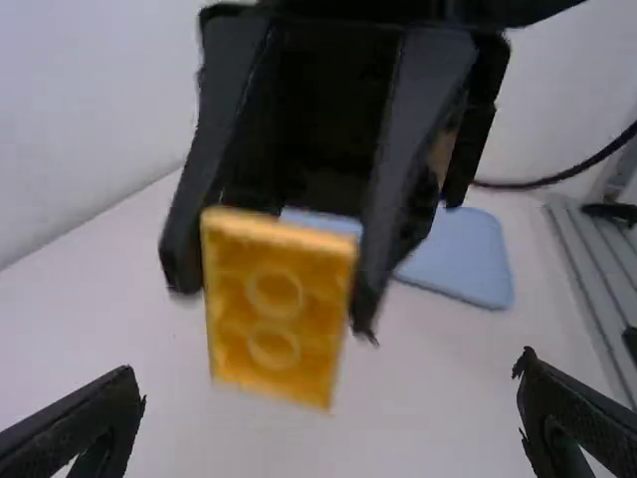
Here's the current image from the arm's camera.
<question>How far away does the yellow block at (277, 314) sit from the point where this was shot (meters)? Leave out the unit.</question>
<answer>0.076</answer>
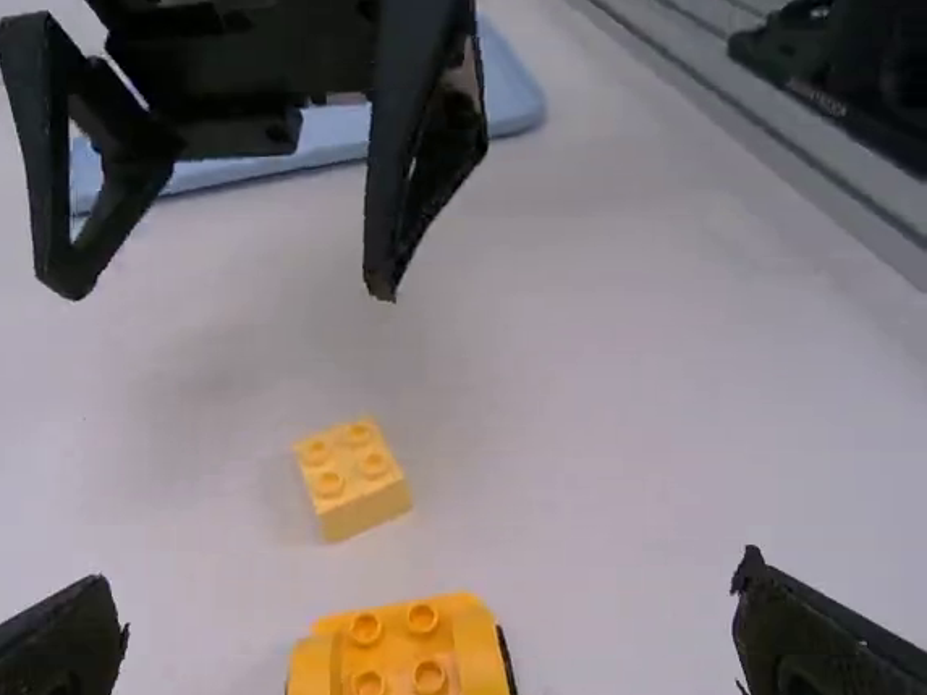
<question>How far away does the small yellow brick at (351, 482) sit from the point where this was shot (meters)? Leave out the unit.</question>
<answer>0.217</answer>
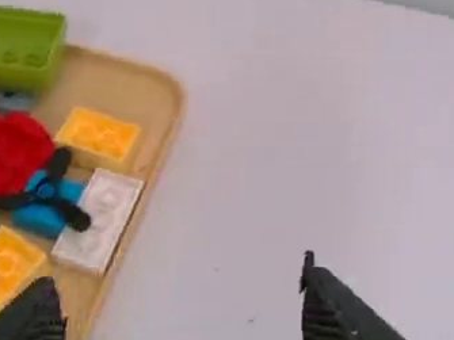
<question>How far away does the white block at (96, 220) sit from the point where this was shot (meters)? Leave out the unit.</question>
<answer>0.313</answer>
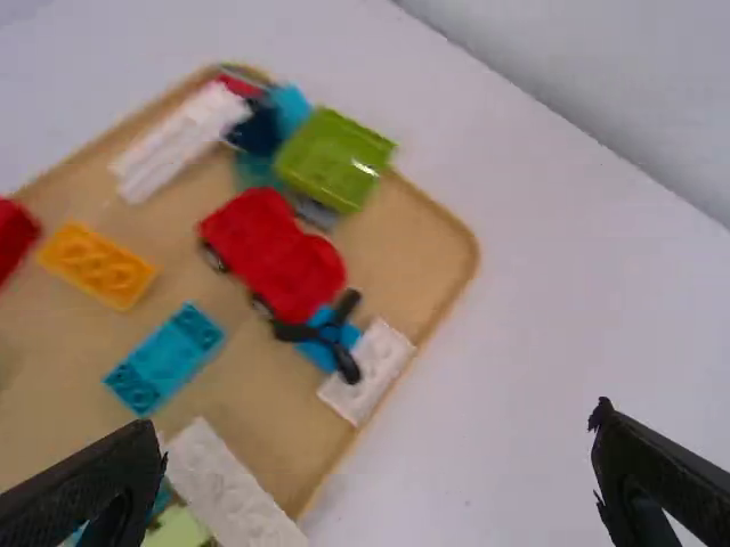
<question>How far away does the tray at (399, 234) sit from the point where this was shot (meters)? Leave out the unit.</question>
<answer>0.338</answer>
